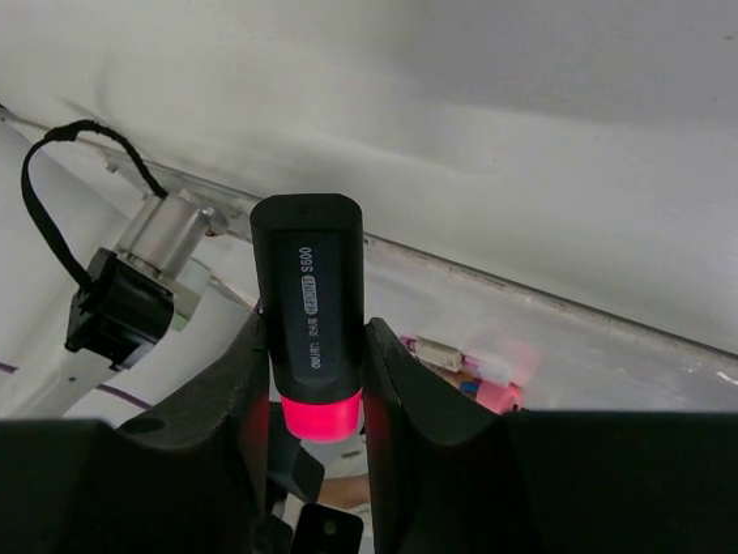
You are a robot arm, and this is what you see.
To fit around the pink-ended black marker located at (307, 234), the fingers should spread 26 millimeters.
